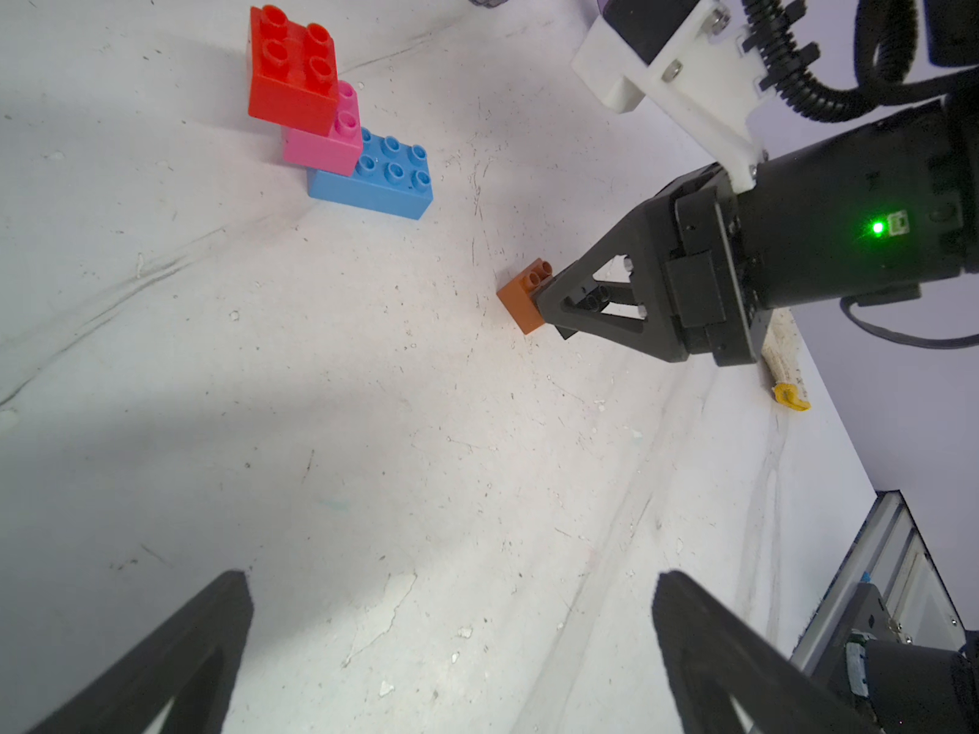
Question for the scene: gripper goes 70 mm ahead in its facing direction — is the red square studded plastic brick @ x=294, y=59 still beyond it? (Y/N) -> Y
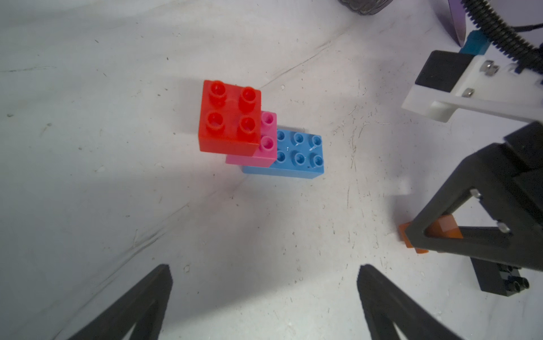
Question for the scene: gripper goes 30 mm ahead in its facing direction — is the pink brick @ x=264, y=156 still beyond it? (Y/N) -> Y
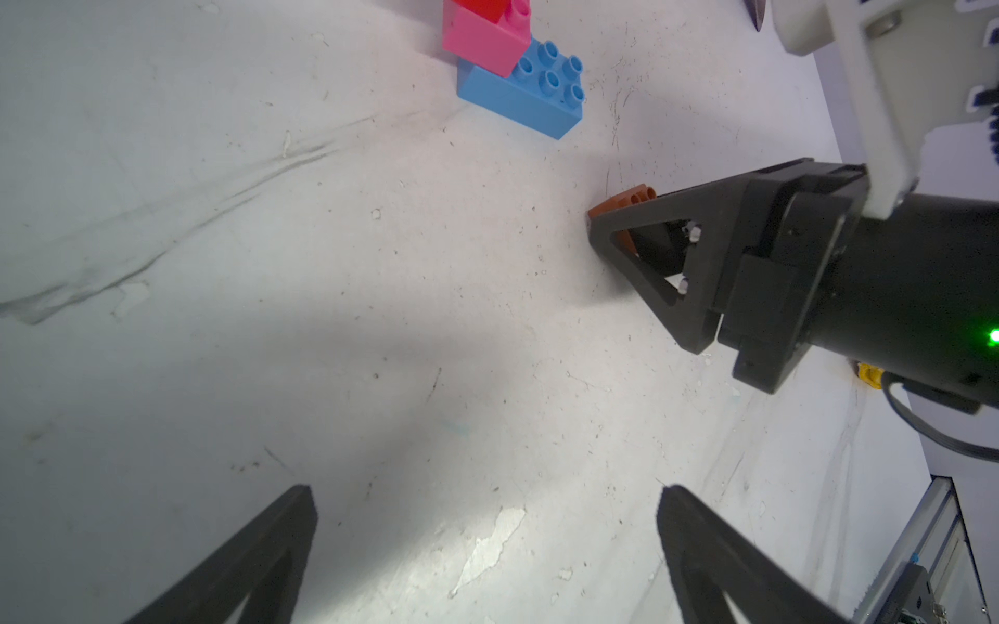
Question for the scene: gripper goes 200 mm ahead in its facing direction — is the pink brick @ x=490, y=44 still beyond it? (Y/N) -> N
